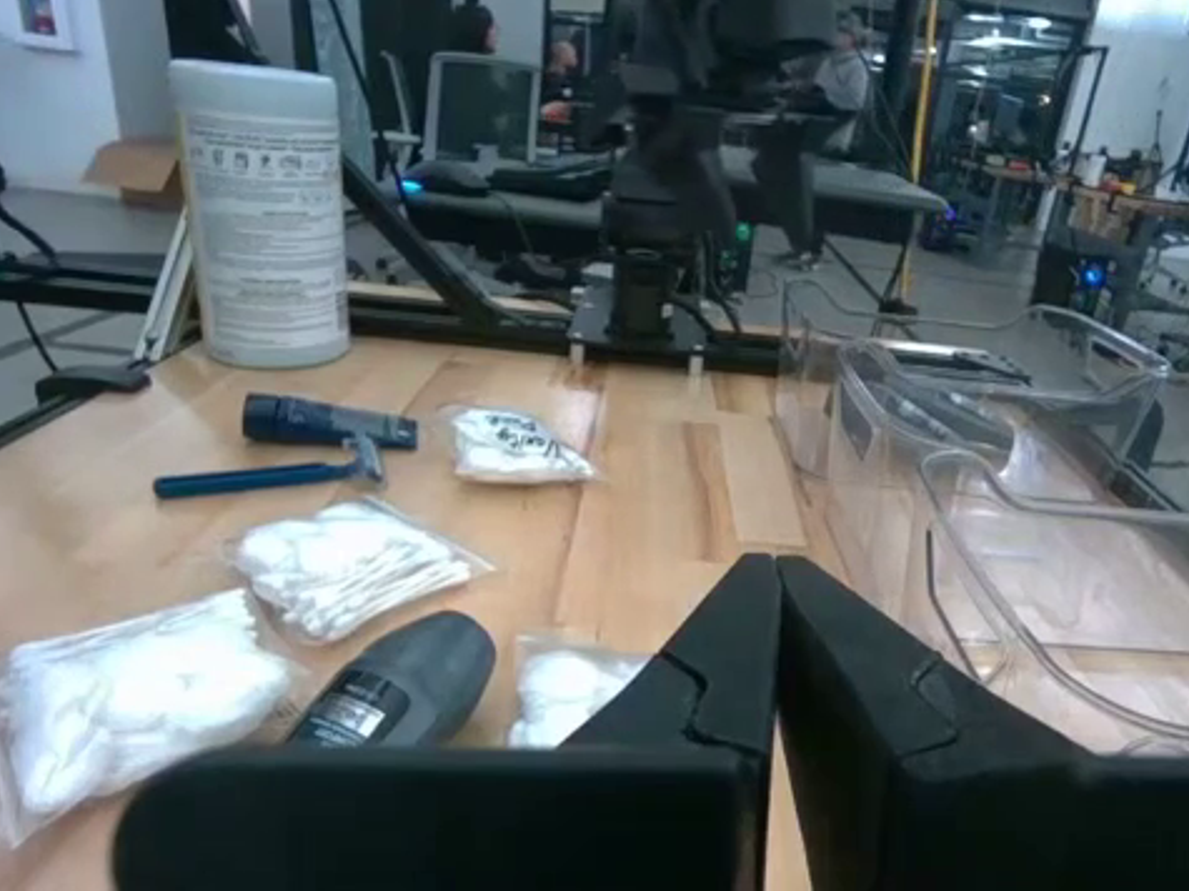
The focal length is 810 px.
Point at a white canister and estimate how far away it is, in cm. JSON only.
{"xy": [261, 153], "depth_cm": 55.7}
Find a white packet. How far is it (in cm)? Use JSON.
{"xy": [334, 566], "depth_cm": 36.2}
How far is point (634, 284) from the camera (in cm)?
72.6
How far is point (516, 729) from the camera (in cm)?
29.0
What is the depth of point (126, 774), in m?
0.259
